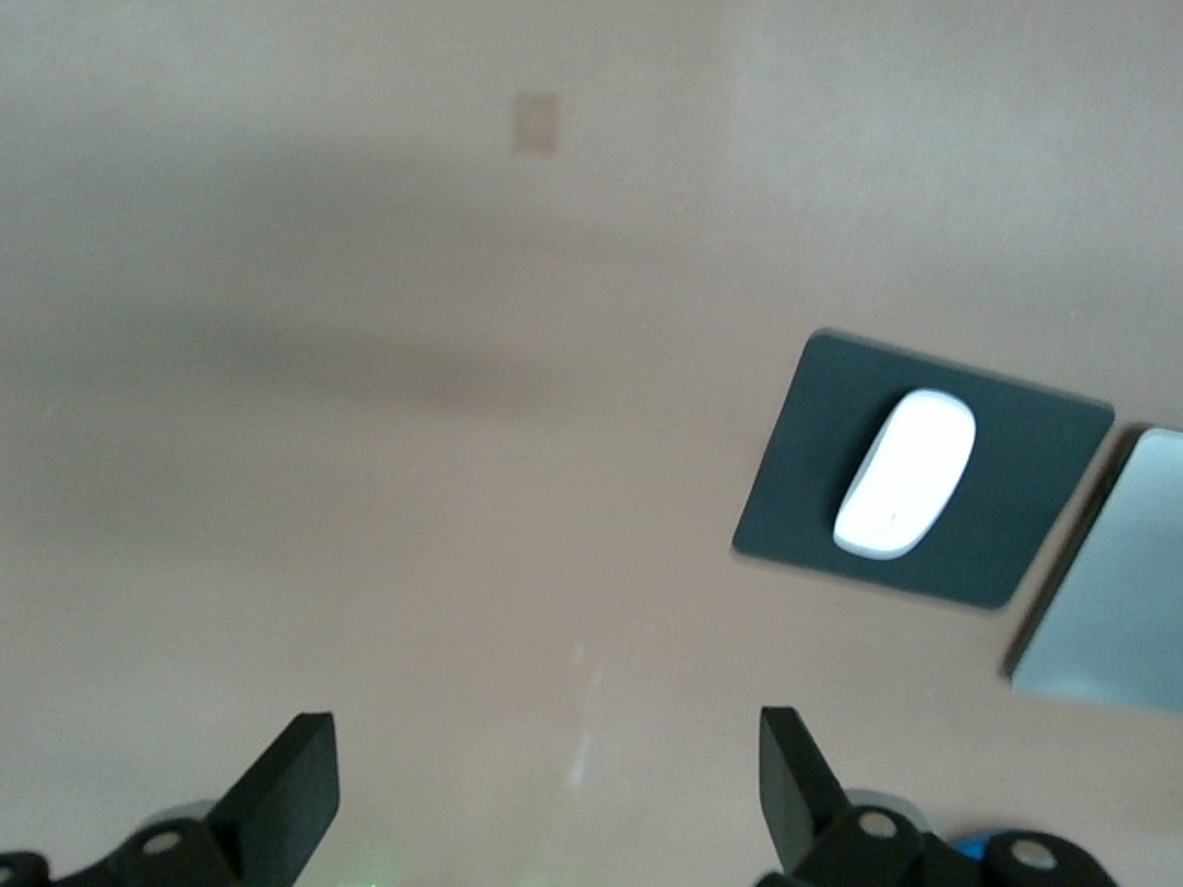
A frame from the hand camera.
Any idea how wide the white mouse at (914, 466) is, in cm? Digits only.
6.1

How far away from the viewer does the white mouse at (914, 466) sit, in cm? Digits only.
43.4

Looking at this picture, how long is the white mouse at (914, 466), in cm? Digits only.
11.9

